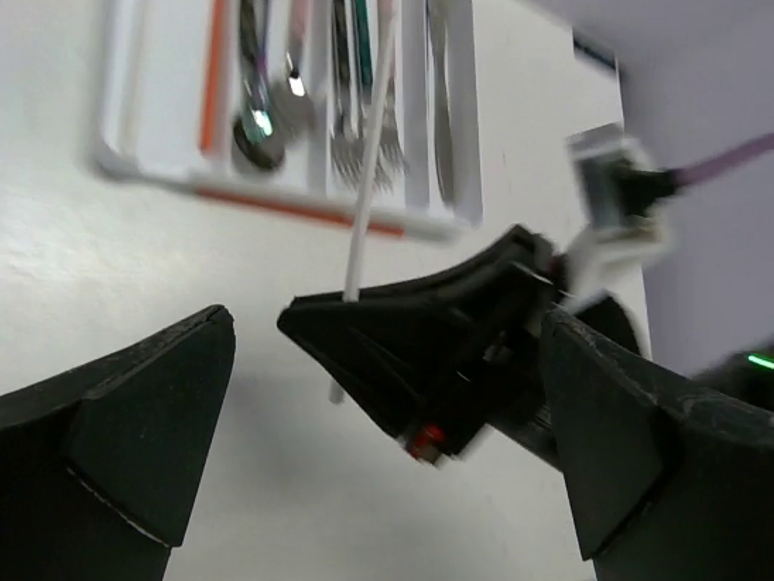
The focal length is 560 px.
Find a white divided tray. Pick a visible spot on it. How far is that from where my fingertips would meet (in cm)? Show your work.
Where the fingertips would meet: pixel (384, 319), depth ≈ 14.9 cm
White divided tray: pixel (171, 89), depth ≈ 40.2 cm
Forward = object depth - fingertip depth = 40.2 - 14.9 = 25.3 cm
Right of the fingertips ≈ -16.5 cm
Down from the fingertips ≈ -13.9 cm
Total distance = sqrt(forward^2 + right^2 + down^2) = sqrt(25.3^2 + (-16.5)^2 + (-13.9)^2) = 33.2 cm
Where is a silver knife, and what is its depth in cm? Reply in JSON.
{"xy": [435, 10], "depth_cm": 59.1}
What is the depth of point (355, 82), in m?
0.502
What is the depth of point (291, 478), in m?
0.412
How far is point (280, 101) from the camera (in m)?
0.444
